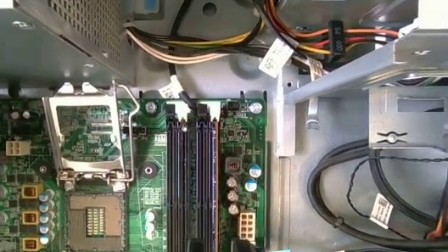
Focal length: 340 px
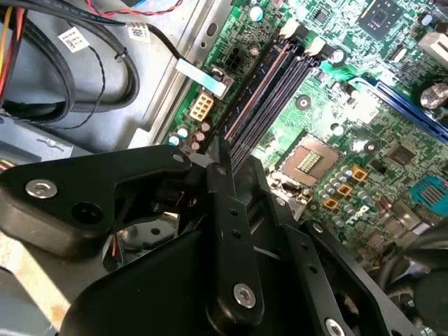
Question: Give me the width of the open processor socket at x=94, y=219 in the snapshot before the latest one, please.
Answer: 0.04 m

